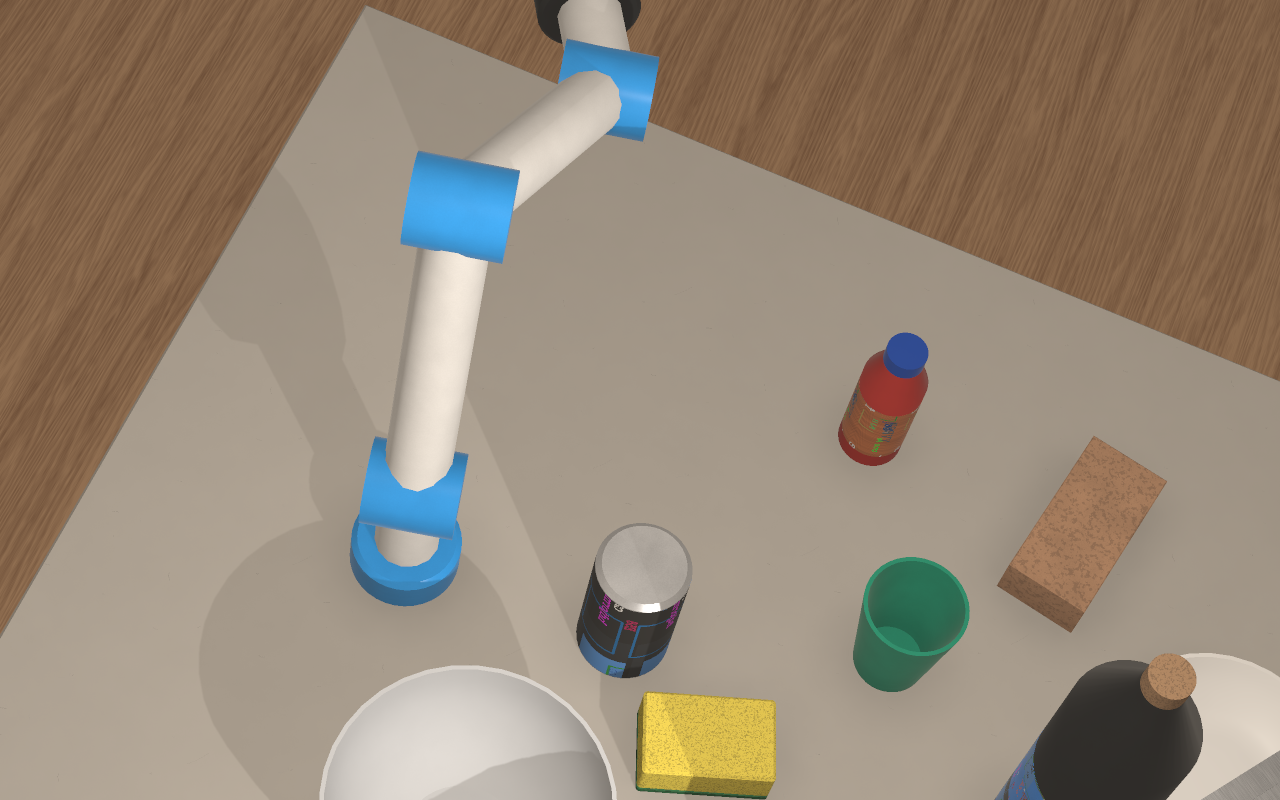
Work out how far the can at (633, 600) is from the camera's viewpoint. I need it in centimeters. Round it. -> 183
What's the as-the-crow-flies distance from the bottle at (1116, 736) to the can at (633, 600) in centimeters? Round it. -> 34
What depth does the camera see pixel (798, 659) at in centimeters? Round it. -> 196
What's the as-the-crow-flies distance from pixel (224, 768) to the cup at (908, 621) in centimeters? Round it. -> 49
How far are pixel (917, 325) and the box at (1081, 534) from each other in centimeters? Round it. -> 22
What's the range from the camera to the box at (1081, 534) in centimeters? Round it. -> 199
